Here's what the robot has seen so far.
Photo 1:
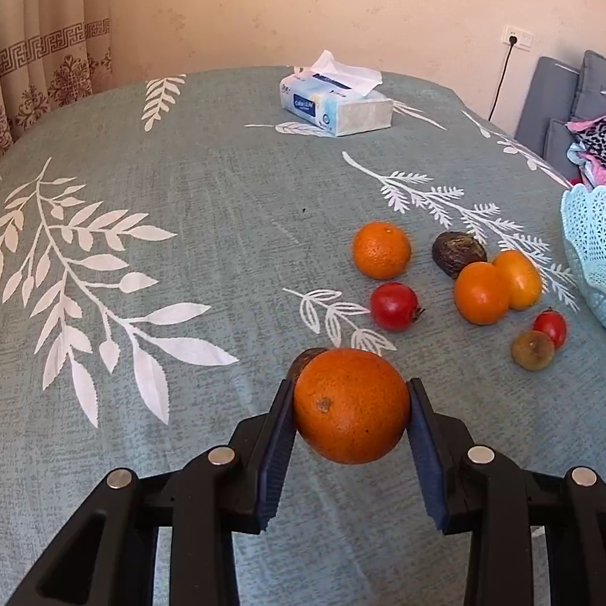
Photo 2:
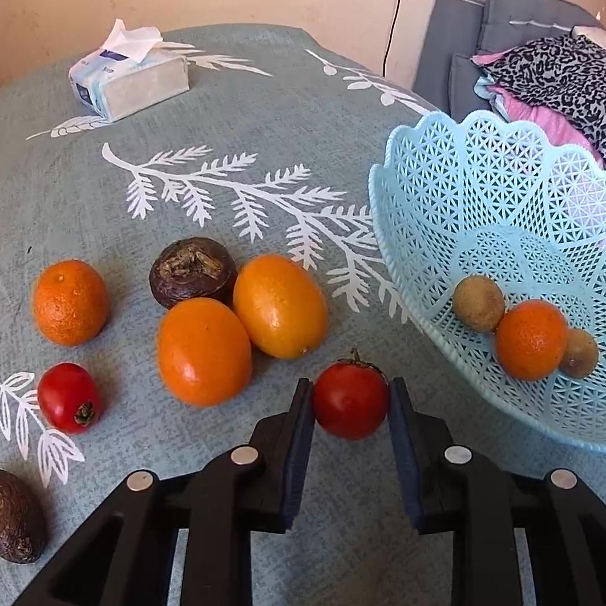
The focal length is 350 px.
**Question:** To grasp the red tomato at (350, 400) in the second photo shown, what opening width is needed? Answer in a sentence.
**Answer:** The true width of the red tomato at (350, 400) in the second photo shown is 1.1 in.

